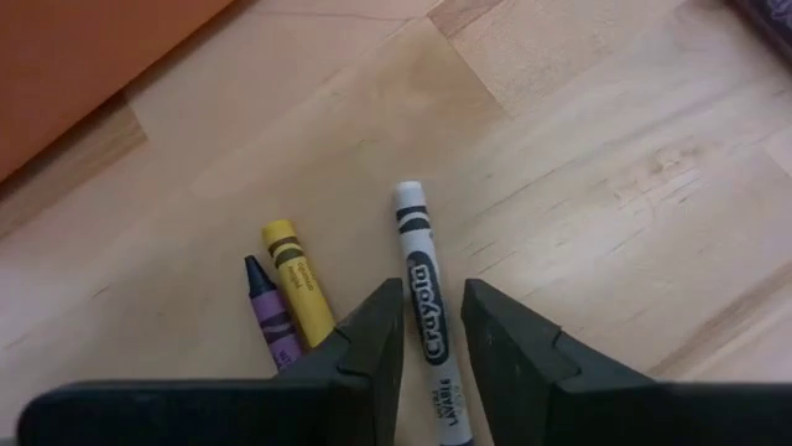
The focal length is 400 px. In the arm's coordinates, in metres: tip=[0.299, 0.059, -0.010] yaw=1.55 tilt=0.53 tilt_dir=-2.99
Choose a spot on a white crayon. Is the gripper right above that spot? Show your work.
White crayon: at (426, 297)
Going straight down, the gripper lands at: (436, 296)
Error right in the picture ≈ -0.003 m
Error up in the picture ≈ -0.001 m
Picture right, in the arm's axes = (cos(yaw), sin(yaw)) = (cos(1.55), sin(1.55)) = (0.021, 1.000)
Picture up, in the arm's axes = (-sin(yaw), cos(yaw)) = (-1.000, 0.021)
Move = error right · picture right + error up · picture up = -0.003 · (0.021, 1.000) + (-0.001) · (-1.000, 0.021) = (0.001, -0.003) m
Target = tip + move = (0.299, 0.059) + (0.001, -0.003) = (0.300, 0.056) m
Length of the move = √(0.001² + (-0.003)²) = 0.003 m
Lined up (within 0.02 m)? 0.003 < 0.02, so yes
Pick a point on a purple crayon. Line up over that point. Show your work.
Purple crayon: at (269, 315)
Going straight down, the gripper lands at: (436, 296)
Error right in the picture ≈ -0.046 m
Error up in the picture ≈ -0.005 m
Picture right, in the arm's axes = (cos(yaw), sin(yaw)) = (cos(1.55), sin(1.55)) = (0.021, 1.000)
Picture up, in the arm's axes = (-sin(yaw), cos(yaw)) = (-1.000, 0.021)
Move = error right · picture right + error up · picture up = -0.046 · (0.021, 1.000) + (-0.005) · (-1.000, 0.021) = (0.004, -0.046) m
Target = tip + move = (0.299, 0.059) + (0.004, -0.046) = (0.303, 0.013) m
Length of the move = √(0.004² + (-0.046)²) = 0.046 m
Lined up to begin with (within 0.02 m)? 0.046 ≥ 0.02, so no
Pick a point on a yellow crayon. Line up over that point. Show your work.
Yellow crayon: at (297, 279)
Going straight down, the gripper lands at: (436, 296)
Error right in the picture ≈ -0.038 m
Error up in the picture ≈ 0.004 m
Picture right, in the arm's axes = (cos(yaw), sin(yaw)) = (cos(1.55), sin(1.55)) = (0.021, 1.000)
Picture up, in the arm's axes = (-sin(yaw), cos(yaw)) = (-1.000, 0.021)
Move = error right · picture right + error up · picture up = -0.038 · (0.021, 1.000) + 0.004 · (-1.000, 0.021) = (-0.005, -0.038) m
Target = tip + move = (0.299, 0.059) + (-0.005, -0.038) = (0.294, 0.021) m
Length of the move = √((-0.005)² + (-0.038)²) = 0.038 m
Lined up to begin with (within 0.02 m)? 0.038 ≥ 0.02, so no
